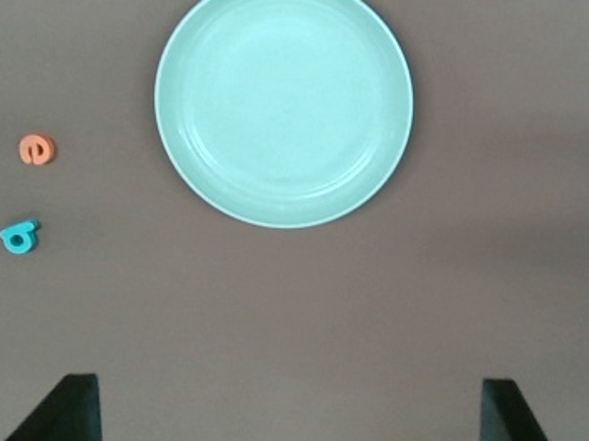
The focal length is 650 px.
Distance of the surface at (452, 103) from the lens?
507 millimetres.
Distance of the surface at (165, 299) from the lens?
588 millimetres.
Distance of the surface at (229, 64) from the lens?
507 millimetres.
Distance of the surface at (586, 24) from the lens?
477 millimetres.
Distance of the surface at (282, 426) from the lens?
621 millimetres.
Distance of the surface at (267, 61) from the lens?
504 millimetres.
How far is the surface at (254, 186) from where the picture was taken?
537 millimetres.
If you stretched a string from the surface at (282, 426) straight to the surface at (586, 24), how long would it be?
439 millimetres.
